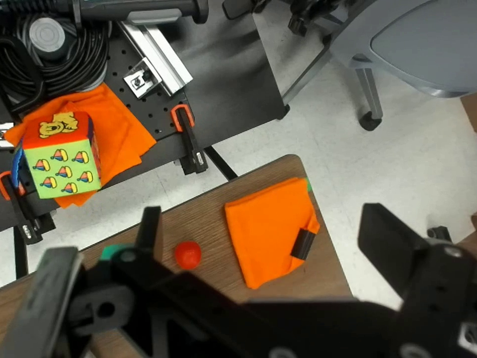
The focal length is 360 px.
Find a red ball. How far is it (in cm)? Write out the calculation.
Position in the image: (187, 254)
Edge pixels: (173, 255), (201, 255)
Apparent size = 201 - 173 = 28 px
True size ≈ 4.4 cm
Distance = focal length * true size / apparent size = 360 * 4.4 / 28 = 56.6 cm
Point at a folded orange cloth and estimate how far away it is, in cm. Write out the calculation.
Position in the image: (269, 234)
Edge pixels: (232, 247), (317, 218)
Apparent size = sqrt((317 - 232)^2 + (247 - 218)^2) = 90 px
True size ≈ 15.7 cm
Distance = focal length * true size / apparent size = 360 * 15.7 / 90 = 62.8 cm
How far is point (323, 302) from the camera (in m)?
0.097
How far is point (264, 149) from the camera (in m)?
1.383
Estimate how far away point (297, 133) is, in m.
1.411
